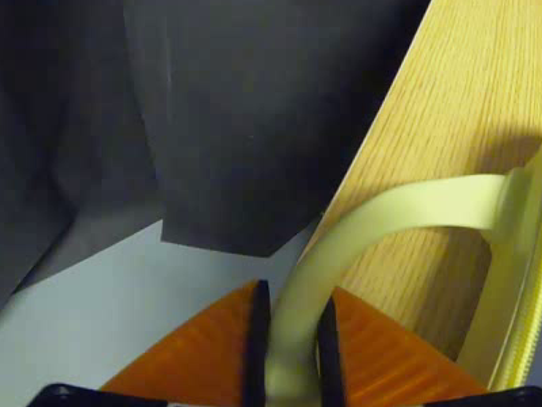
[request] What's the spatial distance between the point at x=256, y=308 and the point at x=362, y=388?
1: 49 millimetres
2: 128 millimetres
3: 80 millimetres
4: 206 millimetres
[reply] 1
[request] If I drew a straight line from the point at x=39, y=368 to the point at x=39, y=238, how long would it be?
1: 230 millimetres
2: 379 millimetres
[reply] 2
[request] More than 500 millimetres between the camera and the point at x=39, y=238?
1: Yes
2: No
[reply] 1
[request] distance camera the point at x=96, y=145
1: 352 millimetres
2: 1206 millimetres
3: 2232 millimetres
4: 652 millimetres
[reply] 4
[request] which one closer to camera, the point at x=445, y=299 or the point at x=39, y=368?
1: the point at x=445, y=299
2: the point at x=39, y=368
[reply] 1
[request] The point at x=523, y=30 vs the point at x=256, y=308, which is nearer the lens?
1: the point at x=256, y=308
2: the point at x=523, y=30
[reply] 1
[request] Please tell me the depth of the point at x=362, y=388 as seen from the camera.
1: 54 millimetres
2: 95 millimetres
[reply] 2
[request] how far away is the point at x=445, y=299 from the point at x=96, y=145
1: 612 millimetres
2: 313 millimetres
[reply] 1
